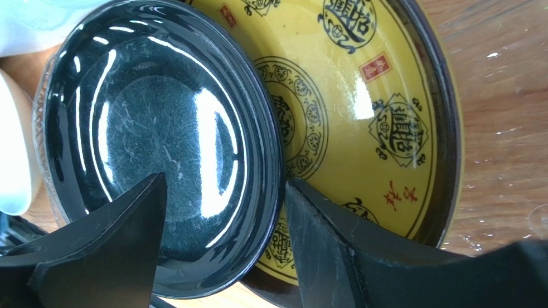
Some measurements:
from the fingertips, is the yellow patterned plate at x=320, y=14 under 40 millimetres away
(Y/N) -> N.
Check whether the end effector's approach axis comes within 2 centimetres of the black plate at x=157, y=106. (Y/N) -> N.
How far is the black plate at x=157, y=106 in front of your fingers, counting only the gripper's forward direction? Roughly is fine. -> 0.04 metres forward.
